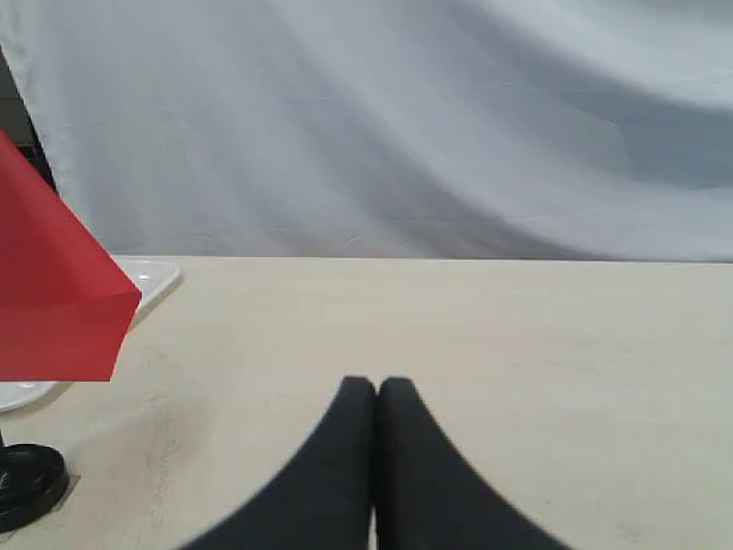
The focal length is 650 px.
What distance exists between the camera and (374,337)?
0.581m

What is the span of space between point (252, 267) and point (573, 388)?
37.1cm

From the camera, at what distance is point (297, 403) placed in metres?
0.496

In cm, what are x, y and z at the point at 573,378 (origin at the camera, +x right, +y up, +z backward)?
(16.2, -8.1, -51.7)

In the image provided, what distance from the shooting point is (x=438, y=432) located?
9.4cm

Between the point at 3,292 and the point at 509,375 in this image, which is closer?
the point at 3,292

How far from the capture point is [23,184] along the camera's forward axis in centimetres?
34.1

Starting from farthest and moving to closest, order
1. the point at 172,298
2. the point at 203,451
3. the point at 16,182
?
1. the point at 172,298
2. the point at 203,451
3. the point at 16,182

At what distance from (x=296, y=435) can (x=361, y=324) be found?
16.2cm

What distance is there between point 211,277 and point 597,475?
43.8 cm

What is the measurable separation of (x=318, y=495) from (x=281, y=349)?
496 mm

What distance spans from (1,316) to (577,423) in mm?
378

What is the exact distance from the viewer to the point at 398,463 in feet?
0.286

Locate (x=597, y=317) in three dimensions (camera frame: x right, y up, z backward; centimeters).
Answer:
(21.0, -3.9, -60.1)

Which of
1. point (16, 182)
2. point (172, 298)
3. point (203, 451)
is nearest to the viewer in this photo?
point (16, 182)

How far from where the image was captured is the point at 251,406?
1.621 feet

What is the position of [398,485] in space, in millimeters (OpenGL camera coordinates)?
(4, -26, -82)

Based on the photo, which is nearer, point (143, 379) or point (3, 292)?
point (3, 292)

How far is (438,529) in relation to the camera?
6.9 centimetres

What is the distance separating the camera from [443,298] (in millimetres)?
644

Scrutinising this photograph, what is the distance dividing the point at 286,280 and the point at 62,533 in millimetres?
347

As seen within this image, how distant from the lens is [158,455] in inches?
17.64

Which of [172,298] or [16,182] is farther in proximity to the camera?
[172,298]
